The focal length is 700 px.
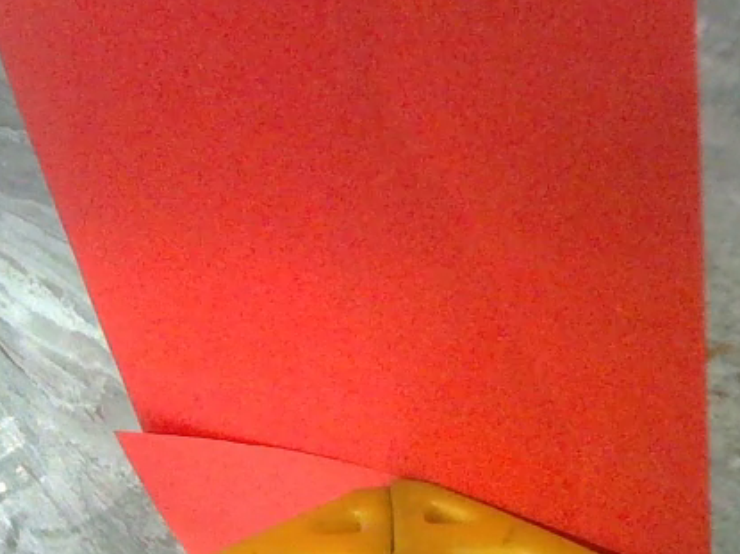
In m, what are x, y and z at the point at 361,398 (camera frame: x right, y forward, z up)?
(-0.001, 0.092, -0.016)

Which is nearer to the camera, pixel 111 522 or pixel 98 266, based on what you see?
pixel 98 266

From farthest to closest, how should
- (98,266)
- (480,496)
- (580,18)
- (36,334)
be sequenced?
(36,334) > (98,266) > (480,496) > (580,18)

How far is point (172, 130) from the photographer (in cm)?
10.0

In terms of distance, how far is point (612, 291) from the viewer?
0.061 metres

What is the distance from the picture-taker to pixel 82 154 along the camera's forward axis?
123 millimetres

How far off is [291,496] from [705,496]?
0.067 metres

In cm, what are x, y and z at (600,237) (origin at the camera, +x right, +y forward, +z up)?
(2.0, 6.0, 0.3)

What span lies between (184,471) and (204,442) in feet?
0.044

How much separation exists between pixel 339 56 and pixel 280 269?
32 millimetres

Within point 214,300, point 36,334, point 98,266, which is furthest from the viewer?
point 36,334

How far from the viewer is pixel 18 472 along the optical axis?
262mm

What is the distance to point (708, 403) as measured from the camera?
5.9 cm

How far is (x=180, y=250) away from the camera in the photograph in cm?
11.1

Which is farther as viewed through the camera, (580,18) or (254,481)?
(254,481)

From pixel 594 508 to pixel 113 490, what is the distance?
15.0 cm

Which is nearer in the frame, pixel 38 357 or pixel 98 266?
pixel 98 266

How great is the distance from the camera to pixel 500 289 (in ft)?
0.228

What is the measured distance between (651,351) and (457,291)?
0.021 m

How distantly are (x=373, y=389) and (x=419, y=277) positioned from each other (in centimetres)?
2.0

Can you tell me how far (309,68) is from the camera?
77 millimetres

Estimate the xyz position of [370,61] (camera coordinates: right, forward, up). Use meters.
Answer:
(0.000, 0.070, 0.022)

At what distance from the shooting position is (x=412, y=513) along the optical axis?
81 millimetres
